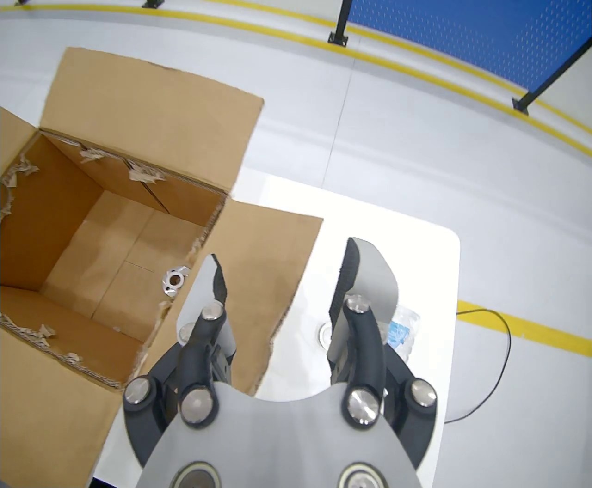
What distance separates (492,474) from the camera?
788mm

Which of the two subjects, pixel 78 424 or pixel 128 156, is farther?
pixel 128 156

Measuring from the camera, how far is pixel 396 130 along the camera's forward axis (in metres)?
1.343

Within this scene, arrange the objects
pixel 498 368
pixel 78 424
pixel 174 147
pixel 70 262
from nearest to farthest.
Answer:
pixel 78 424 < pixel 174 147 < pixel 70 262 < pixel 498 368

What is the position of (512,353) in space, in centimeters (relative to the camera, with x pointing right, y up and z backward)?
(100.1, -48.5, -95.8)

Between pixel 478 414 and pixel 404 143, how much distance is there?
4.515 ft

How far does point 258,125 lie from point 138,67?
110.5 centimetres

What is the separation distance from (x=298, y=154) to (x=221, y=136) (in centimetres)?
103.6

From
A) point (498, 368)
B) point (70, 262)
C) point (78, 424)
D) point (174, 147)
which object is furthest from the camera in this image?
point (498, 368)

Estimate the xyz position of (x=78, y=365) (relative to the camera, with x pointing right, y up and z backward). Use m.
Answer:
(-0.220, -0.123, -0.220)

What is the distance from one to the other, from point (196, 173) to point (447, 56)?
7.250ft

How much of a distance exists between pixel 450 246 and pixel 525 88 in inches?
84.84

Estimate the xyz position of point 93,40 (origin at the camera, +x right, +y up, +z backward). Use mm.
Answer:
(-1376, 1432, -1366)

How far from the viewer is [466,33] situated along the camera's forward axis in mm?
1294

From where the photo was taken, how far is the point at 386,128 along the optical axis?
52.75 inches

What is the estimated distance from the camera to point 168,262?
0.396 metres

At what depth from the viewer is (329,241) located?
0.431m

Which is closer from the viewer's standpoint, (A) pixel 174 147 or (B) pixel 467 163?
(A) pixel 174 147

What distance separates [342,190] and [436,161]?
64.3cm

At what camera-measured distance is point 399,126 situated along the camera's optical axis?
1.354 m

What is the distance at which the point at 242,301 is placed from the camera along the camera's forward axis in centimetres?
21.5

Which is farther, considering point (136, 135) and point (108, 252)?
point (108, 252)

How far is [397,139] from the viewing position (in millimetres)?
1318
